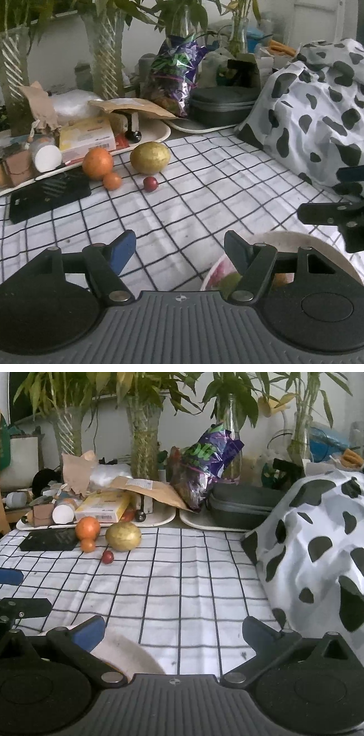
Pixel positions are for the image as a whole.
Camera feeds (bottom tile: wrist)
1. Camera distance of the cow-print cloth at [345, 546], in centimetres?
26.3
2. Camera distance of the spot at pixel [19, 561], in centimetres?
33.1
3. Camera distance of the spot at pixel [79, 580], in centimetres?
30.3
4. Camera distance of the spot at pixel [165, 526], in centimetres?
43.7
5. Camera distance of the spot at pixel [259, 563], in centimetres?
33.6
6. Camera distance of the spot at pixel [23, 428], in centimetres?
76.5
